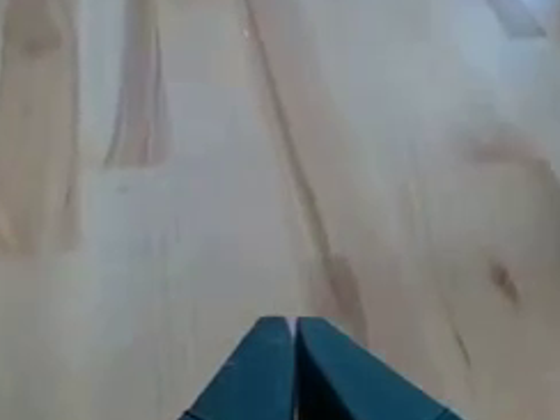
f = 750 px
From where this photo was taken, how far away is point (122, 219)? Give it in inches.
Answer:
roughly 12.7 in
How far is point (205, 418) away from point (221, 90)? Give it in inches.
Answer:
roughly 12.8 in
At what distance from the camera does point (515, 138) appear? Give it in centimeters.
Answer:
roughly 37.4 cm
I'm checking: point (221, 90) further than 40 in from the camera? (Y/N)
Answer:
N
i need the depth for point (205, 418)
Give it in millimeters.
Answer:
roughly 73 mm
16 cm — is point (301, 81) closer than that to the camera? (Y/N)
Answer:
N
